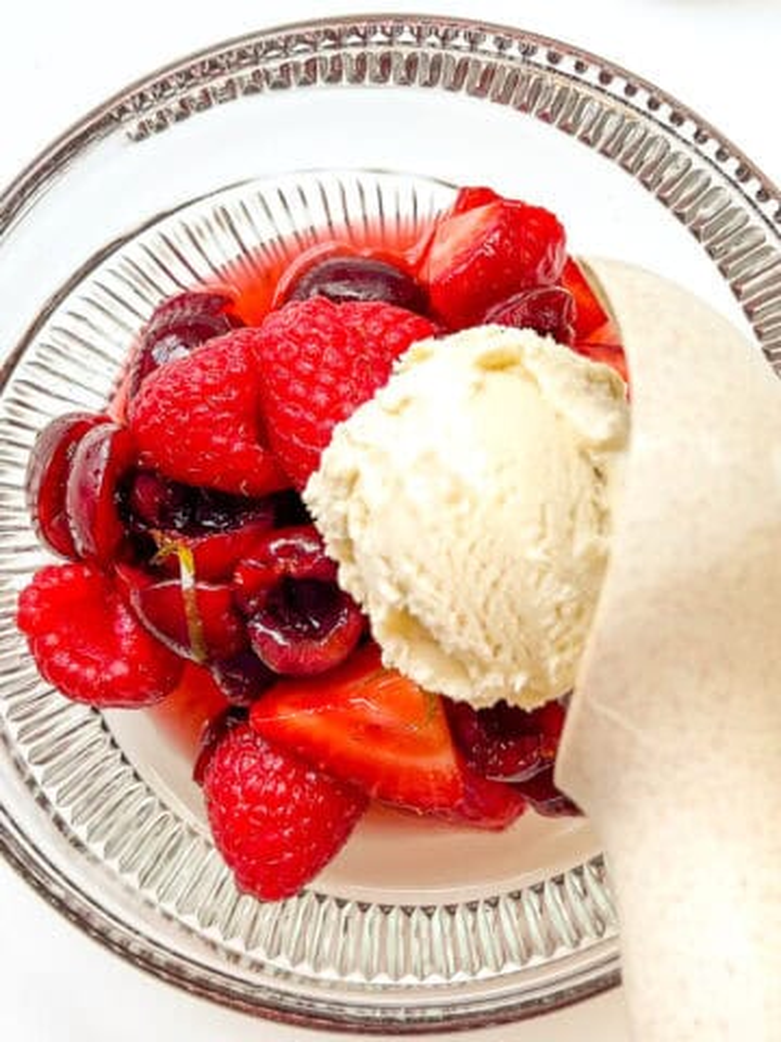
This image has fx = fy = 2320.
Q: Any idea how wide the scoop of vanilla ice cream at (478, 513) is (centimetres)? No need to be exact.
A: Approximately 5 centimetres.
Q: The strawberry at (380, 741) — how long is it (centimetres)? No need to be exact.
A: Approximately 4 centimetres.
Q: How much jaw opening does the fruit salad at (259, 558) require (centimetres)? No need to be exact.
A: Approximately 10 centimetres.
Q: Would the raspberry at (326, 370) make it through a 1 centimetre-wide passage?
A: No.
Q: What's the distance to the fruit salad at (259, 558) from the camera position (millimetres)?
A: Approximately 339 millimetres.
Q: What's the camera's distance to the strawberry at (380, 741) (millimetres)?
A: Approximately 344 millimetres.
